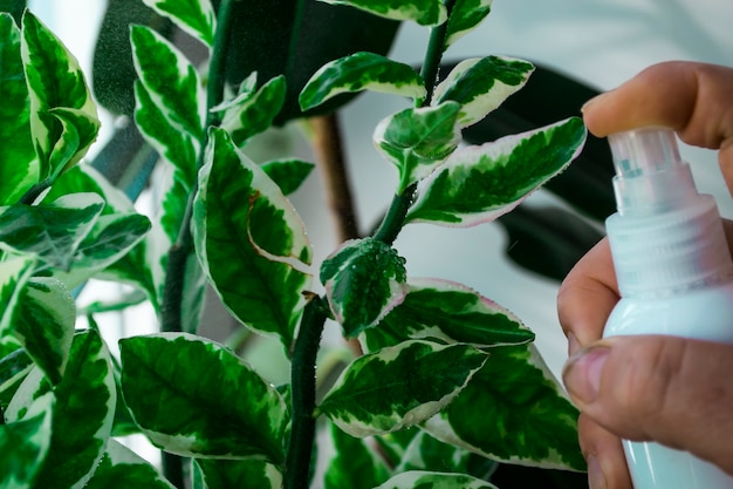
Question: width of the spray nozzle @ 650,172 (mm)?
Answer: approx. 20 millimeters

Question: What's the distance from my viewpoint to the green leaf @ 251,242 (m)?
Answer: approx. 0.272 meters

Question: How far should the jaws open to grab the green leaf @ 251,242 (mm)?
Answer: approx. 27 millimeters

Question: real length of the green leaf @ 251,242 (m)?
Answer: approx. 0.058 meters

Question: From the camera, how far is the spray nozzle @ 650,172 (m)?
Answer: approx. 0.254 meters

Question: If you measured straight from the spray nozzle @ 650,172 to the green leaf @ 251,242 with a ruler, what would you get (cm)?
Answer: approx. 9.7 centimeters

